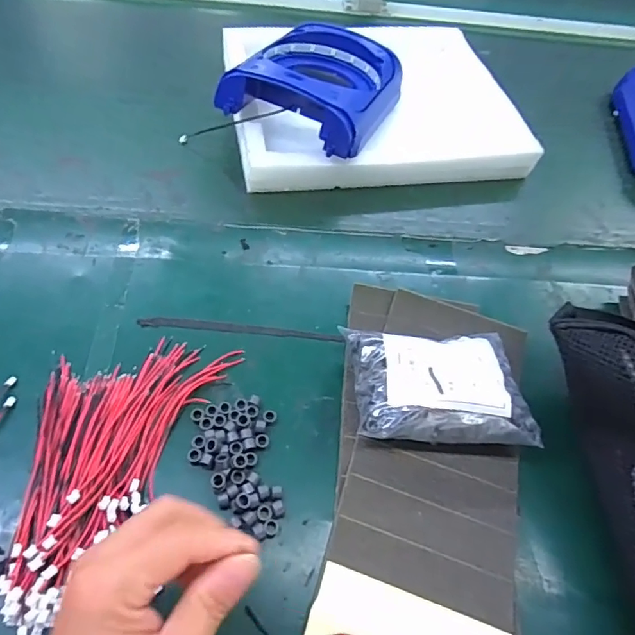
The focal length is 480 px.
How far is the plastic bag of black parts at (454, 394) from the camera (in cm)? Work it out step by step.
Opposite edges: (339, 327), (543, 447)
Real size ≈ 18.8 cm
Apparent size = √((543 - 339)² + (447 - 327)²) = 237 px
Depth = focal length · real size / apparent size = 480 · 18.8 / 237 = 38.1 cm
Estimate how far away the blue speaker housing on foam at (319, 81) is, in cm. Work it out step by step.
Opposite edges: (225, 71), (374, 132)
Real size ≈ 19.0 cm
Apparent size = √((374 - 225)² + (132 - 71)²) = 161 px
Depth = focal length · real size / apparent size = 480 · 19.0 / 161 = 56.6 cm
